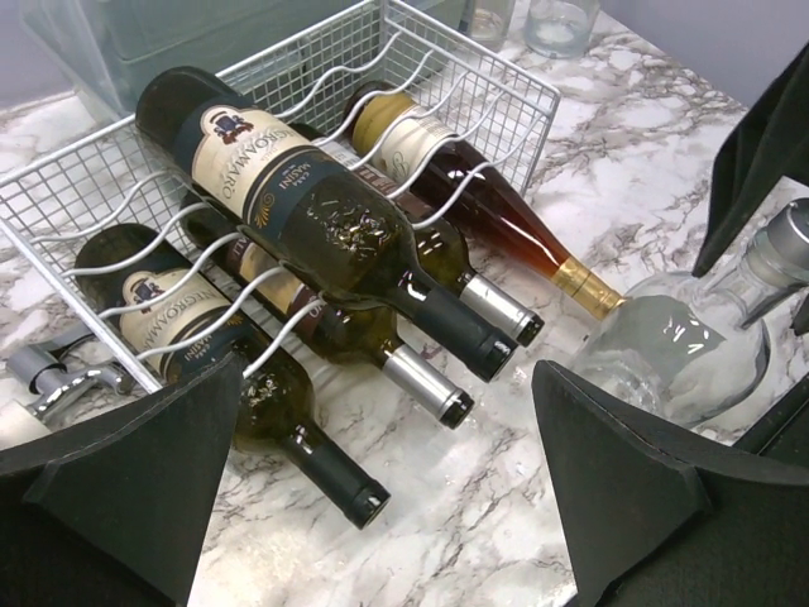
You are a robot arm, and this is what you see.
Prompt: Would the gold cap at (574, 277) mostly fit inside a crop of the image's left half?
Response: no

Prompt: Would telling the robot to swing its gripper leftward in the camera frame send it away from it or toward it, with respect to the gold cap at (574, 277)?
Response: away from it

